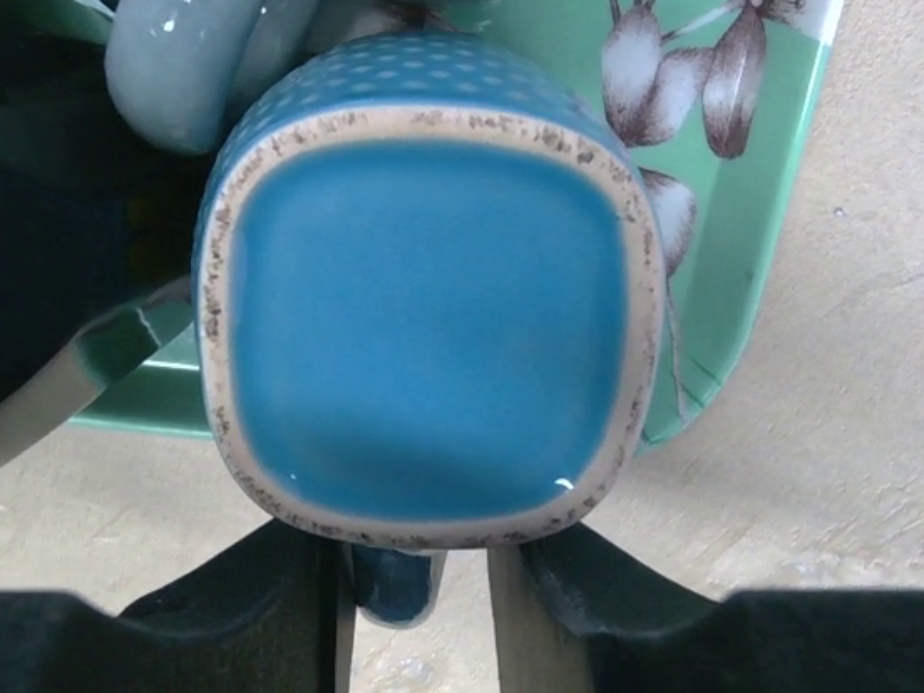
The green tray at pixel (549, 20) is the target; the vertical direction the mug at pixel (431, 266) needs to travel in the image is up.
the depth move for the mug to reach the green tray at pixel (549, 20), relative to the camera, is farther
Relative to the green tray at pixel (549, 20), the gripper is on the left.
